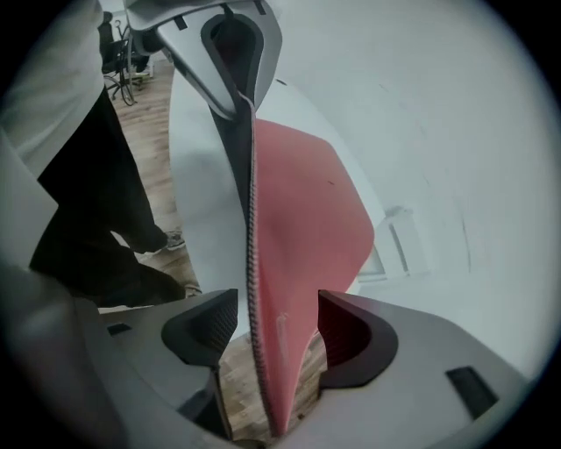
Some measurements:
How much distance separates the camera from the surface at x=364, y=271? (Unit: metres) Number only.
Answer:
0.730
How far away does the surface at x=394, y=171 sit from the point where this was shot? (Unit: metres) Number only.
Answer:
0.470
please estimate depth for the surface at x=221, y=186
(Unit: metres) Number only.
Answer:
0.183
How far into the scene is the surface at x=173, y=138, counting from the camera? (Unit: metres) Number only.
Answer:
0.173
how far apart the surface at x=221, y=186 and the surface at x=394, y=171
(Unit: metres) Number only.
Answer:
0.704
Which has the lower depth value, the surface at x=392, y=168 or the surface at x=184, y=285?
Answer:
surface at x=392, y=168
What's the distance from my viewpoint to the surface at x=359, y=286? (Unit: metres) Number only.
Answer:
0.731
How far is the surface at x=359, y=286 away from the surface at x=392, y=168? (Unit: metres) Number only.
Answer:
0.703
